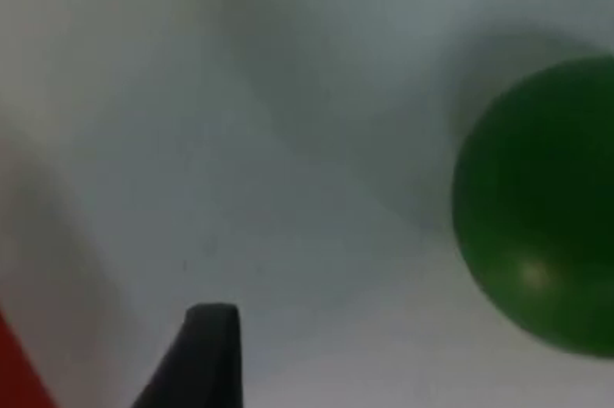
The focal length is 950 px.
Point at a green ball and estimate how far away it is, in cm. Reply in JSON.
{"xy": [600, 172], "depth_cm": 12.6}
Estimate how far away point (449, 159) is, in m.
0.167
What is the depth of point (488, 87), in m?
0.165
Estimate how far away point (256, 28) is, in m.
0.167
